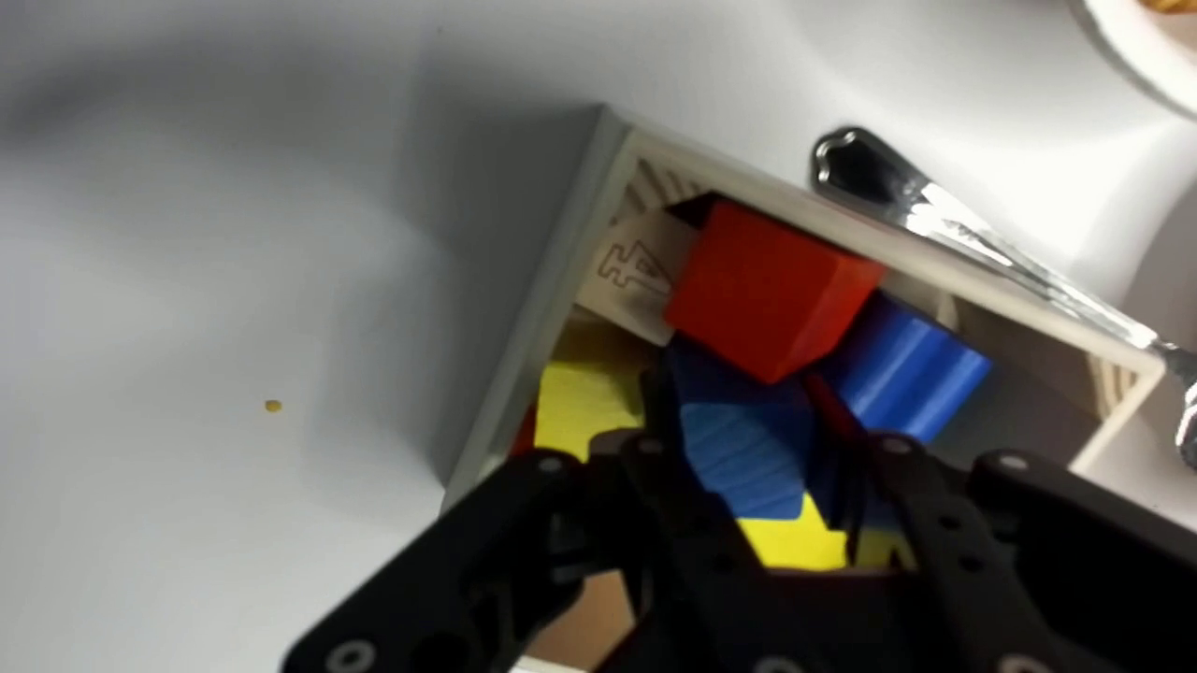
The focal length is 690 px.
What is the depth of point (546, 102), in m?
0.180
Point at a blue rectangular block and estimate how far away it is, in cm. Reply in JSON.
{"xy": [745, 458], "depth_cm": 14.9}
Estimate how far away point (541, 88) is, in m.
0.178
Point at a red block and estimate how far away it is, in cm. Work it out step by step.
Position in the image: (767, 291)
Edge pixels: (737, 368), (801, 231)
Apparent size = sqrt((801 - 737)^2 + (368 - 231)^2) = 151 px
Physical size: about 3.1 cm
Depth = focal length * physical size / apparent size = 690 * 3.1 / 151 = 14.2 cm
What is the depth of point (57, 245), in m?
0.184
